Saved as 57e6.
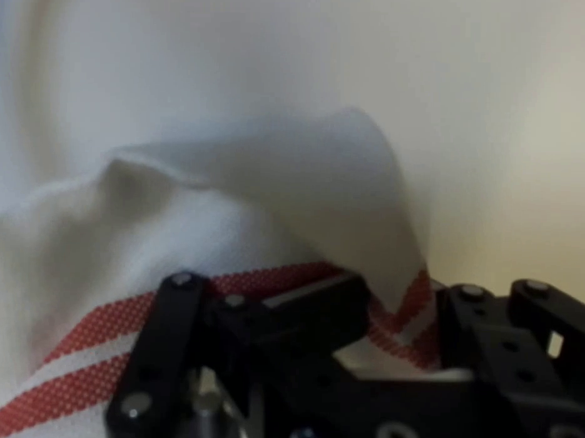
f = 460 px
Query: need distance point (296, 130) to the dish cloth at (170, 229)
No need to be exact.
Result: 5 cm
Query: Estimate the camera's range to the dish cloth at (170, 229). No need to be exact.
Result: 14 cm
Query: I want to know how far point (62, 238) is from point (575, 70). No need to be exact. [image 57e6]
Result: 20 cm
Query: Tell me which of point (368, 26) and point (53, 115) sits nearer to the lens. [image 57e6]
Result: point (53, 115)
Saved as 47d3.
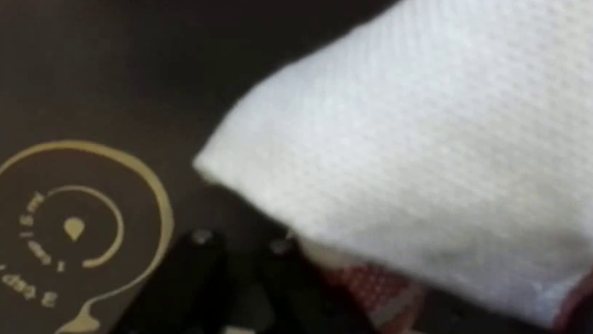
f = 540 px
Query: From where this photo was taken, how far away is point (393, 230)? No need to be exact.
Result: 11 cm
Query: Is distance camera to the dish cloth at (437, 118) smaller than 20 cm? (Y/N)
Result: Y
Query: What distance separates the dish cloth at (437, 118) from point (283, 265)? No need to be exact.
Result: 5 cm
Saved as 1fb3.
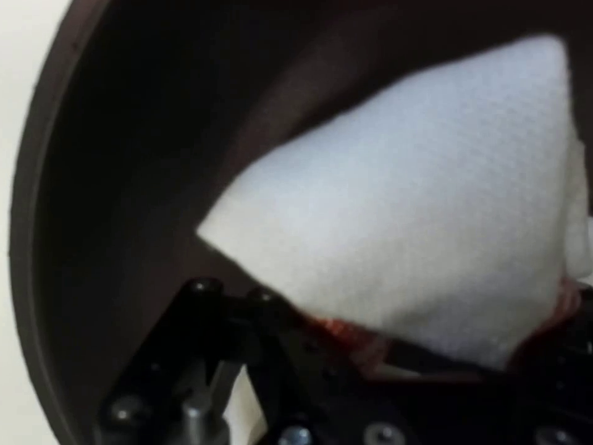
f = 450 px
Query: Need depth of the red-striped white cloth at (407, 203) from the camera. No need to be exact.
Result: 11 cm
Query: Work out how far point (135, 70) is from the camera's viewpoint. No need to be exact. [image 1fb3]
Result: 13 cm
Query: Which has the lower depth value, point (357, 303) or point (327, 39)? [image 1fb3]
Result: point (357, 303)
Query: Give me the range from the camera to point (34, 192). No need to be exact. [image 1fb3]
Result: 13 cm
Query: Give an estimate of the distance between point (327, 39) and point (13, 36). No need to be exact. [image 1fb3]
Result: 11 cm
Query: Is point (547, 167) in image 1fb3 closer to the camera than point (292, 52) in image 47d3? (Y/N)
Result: Y
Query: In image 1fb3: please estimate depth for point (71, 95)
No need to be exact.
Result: 12 cm
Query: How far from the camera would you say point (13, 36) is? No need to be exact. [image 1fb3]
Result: 15 cm
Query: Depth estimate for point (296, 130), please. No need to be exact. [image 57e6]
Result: 15 cm
